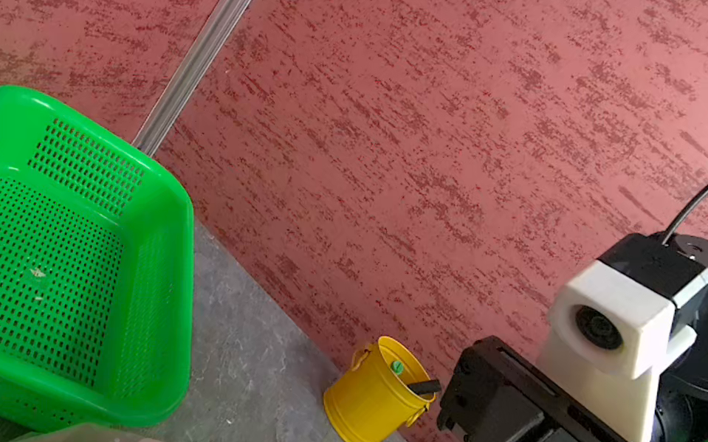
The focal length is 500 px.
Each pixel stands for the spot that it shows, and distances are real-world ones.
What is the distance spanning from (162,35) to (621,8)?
612 mm

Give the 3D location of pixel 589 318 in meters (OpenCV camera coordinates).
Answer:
(0.094, 0.038, 0.240)

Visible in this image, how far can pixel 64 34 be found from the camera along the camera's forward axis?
1.710ft

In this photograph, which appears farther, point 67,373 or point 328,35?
point 328,35

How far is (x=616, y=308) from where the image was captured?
0.221 meters

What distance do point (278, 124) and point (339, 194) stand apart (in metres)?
0.150

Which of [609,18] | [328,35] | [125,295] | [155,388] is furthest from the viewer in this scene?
[328,35]

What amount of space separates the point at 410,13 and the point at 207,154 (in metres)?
0.395

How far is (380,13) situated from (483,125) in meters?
0.216

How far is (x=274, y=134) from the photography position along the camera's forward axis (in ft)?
2.723

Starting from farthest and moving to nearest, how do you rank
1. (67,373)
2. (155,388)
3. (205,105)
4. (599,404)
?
(205,105) > (67,373) > (155,388) > (599,404)

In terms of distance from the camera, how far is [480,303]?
2.653ft

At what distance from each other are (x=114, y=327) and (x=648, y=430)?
1.460 ft

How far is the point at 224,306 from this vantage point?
69.2cm

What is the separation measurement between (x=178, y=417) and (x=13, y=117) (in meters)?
0.367

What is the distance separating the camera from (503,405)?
0.854 feet

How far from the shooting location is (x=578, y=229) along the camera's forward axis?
76.9cm

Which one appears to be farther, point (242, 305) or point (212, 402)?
point (242, 305)

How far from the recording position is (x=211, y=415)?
53.3cm

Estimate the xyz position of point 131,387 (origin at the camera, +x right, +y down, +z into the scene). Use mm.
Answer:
(-202, 143, 424)

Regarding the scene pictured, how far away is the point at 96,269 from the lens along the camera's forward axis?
1.756 ft

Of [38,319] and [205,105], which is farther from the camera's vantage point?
[205,105]

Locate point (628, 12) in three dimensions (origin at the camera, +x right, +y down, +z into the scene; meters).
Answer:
(0.330, -0.248, 0.717)
